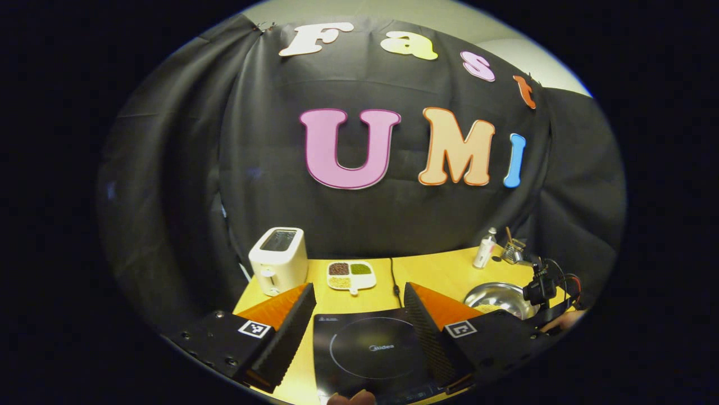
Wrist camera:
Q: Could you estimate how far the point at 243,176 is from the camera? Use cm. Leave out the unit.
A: 52.6
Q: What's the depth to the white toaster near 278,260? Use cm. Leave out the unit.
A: 37.4
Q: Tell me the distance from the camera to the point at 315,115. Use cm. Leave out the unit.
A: 48.2
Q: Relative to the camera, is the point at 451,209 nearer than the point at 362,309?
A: No.
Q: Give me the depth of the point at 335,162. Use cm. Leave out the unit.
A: 54.2
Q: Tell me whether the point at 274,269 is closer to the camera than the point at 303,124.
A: Yes.
